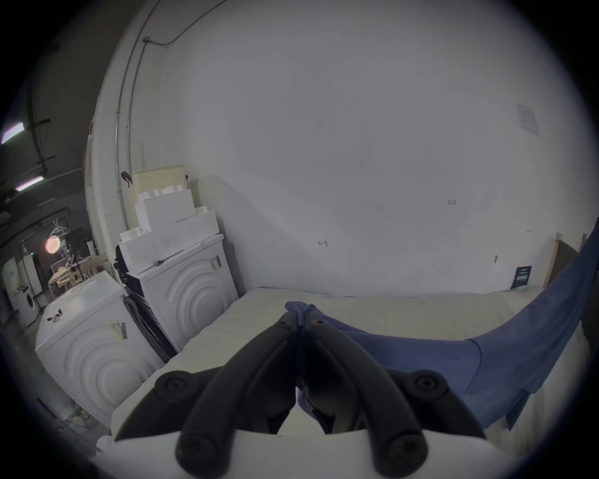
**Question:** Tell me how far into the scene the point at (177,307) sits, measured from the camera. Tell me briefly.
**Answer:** About 27.5 inches from the camera.

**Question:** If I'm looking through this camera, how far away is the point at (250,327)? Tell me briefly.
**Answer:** 27.9 inches.

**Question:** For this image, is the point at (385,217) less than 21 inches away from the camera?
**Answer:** No

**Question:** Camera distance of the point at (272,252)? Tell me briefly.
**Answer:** The camera is 41.6 inches from the point at (272,252).

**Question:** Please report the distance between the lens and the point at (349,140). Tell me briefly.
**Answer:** It's roughly 27.5 inches from the lens.

